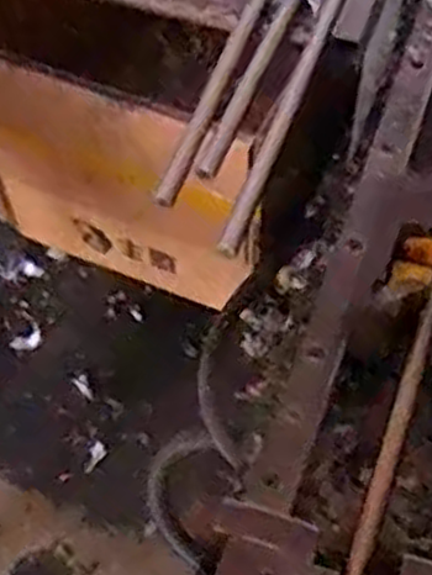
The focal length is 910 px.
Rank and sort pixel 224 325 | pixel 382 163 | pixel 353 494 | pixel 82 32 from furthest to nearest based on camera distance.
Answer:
pixel 82 32 > pixel 224 325 > pixel 382 163 > pixel 353 494

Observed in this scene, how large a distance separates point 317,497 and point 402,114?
37.2cm

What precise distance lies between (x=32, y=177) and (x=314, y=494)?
911mm

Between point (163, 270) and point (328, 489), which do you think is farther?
point (163, 270)

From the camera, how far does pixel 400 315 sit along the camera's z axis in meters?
0.734

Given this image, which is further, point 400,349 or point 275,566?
point 400,349

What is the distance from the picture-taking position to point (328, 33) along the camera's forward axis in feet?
2.876

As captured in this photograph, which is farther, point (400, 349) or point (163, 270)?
point (163, 270)

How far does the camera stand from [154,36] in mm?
1468

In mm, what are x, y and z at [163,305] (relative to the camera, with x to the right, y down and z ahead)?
(-102, 36, 1797)

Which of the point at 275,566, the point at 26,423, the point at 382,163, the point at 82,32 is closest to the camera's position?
the point at 275,566

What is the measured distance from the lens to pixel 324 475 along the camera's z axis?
0.703m

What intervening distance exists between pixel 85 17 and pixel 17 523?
827 millimetres

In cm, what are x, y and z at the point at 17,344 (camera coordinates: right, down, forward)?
(-37.7, 11.1, 175.2)

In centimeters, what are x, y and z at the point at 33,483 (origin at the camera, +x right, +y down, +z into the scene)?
(-31.6, 34.0, 157.9)

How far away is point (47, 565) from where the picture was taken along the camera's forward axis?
4.927 feet

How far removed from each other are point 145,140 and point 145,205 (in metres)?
0.177

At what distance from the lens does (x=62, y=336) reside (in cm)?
177.2

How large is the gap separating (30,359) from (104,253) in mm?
324

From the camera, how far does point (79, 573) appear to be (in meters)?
1.482

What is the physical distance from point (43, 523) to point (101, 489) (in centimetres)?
11.3

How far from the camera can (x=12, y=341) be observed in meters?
1.753

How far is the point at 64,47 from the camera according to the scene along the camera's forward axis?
55.07 inches
